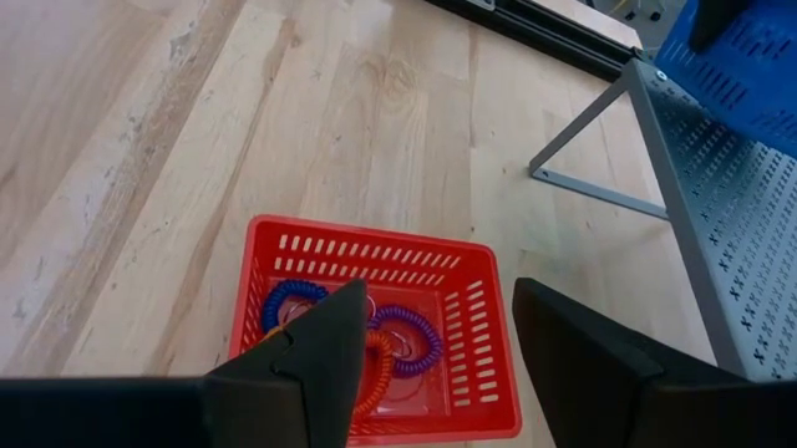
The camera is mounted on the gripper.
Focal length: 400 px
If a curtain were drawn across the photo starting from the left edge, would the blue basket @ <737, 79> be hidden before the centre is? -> No.
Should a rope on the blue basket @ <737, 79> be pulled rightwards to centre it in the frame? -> No.
